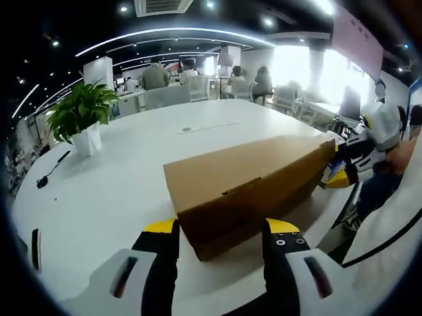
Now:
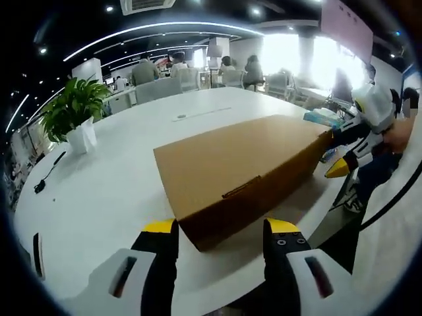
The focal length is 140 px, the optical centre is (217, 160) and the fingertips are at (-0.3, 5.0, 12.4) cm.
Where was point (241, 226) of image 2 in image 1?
[242, 238]
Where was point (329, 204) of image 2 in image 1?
[327, 224]
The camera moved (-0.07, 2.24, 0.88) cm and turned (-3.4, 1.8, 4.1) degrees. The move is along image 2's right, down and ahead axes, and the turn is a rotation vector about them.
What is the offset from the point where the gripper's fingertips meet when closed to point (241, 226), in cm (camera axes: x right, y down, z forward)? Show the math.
Same point in image 1: (242, 238)
Lens distortion: too large to triangulate
Depth ≈ 19.2 cm
Right of the camera ≈ 3.5 cm
Down from the camera ≈ 9.9 cm
From the fingertips = (right, down, depth) - fingertips = (3.5, 9.9, 19.2) - (-0.3, 5.0, 12.4) = (3.8, 4.9, 6.8) cm
Would closing now pinch that exact spot? no
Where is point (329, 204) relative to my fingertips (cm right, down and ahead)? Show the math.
Same point in image 1: (327, 224)
Lens distortion: too large to triangulate
Depth ≈ 20.9 cm
Right of the camera ≈ 22.9 cm
Down from the camera ≈ 9.0 cm
From the fingertips = (right, down, depth) - fingertips = (22.9, 9.0, 20.9) - (-0.3, 5.0, 12.4) = (23.2, 4.0, 8.5) cm
Would closing now pinch that exact spot? no
